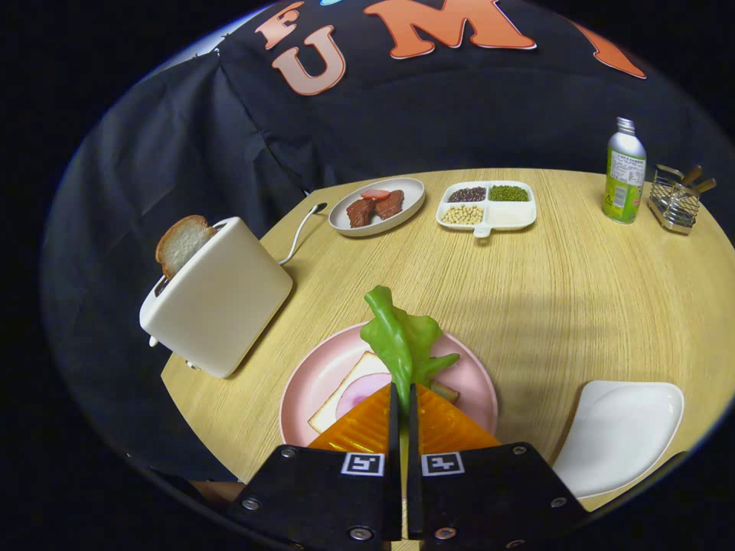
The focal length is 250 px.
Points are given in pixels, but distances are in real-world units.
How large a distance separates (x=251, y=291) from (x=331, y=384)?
0.631 feet

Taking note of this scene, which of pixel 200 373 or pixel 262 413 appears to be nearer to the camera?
pixel 262 413

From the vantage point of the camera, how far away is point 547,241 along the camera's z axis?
266 millimetres

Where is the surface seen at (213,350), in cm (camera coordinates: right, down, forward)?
(-21.6, 11.2, 28.6)

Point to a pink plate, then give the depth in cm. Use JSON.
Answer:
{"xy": [305, 387], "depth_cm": 23.5}

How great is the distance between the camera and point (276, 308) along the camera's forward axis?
0.375 metres

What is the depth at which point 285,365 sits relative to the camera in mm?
299

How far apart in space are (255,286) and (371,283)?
17.0 cm

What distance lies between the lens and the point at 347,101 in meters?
0.593

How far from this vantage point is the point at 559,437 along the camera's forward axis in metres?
0.111

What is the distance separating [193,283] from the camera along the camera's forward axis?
10.24 inches

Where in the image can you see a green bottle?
[624, 171]

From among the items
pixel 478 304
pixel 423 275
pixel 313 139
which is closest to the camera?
pixel 478 304

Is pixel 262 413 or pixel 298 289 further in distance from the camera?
pixel 298 289

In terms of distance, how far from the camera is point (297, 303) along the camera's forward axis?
0.389 m

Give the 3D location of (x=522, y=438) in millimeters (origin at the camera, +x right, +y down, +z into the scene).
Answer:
(116, 150, 129)

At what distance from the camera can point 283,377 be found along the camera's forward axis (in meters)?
0.284

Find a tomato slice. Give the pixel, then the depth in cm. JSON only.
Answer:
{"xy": [375, 193], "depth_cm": 51.1}

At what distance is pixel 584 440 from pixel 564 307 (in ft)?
0.516

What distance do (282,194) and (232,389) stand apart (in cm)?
95.2

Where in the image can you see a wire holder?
(675, 200)

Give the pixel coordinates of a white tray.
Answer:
[620,435]

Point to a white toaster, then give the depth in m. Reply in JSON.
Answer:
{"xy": [218, 295], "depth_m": 0.292}
